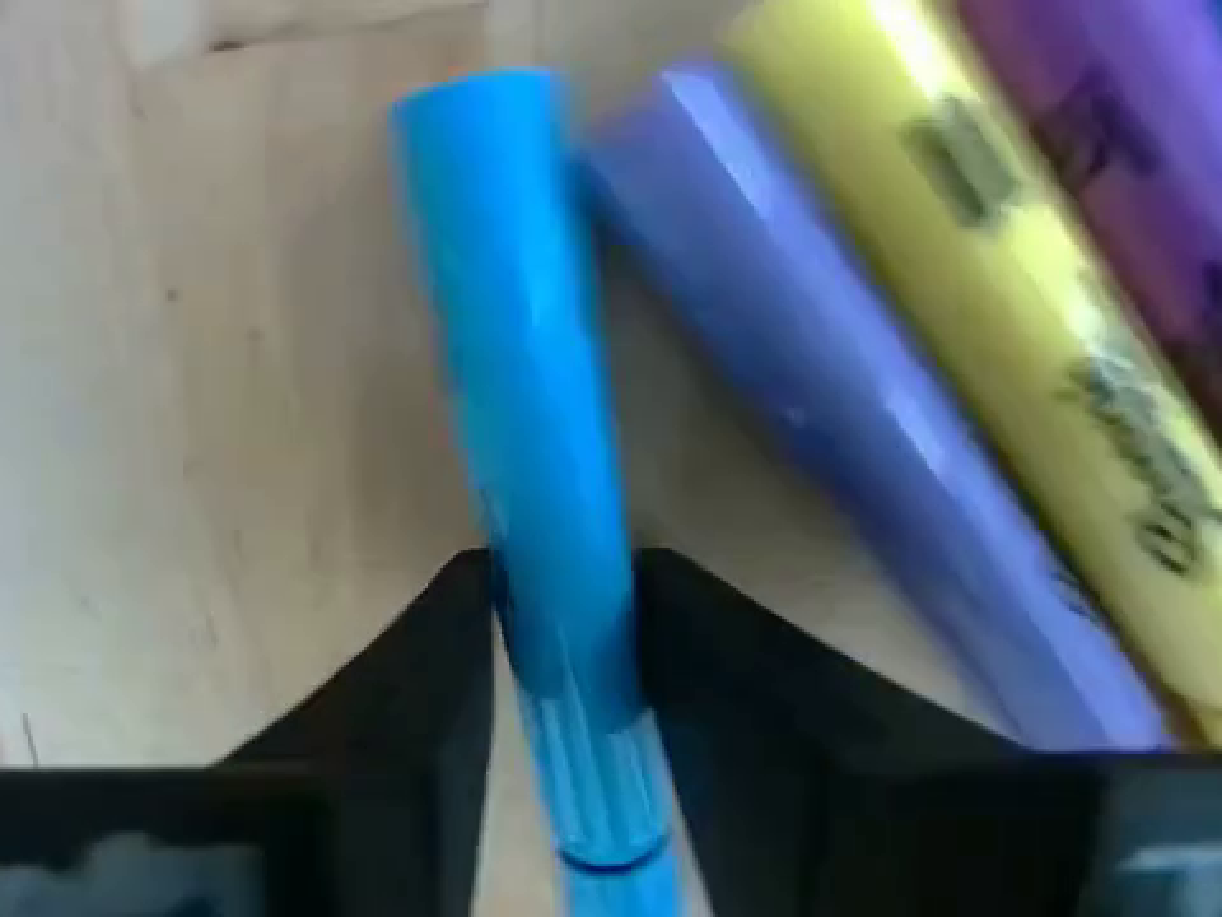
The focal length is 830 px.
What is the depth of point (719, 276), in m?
0.079
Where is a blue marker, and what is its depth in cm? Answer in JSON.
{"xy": [484, 161], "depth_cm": 8.0}
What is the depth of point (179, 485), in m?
0.106
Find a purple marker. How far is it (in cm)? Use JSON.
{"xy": [703, 194], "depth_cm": 7.5}
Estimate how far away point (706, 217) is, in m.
0.076
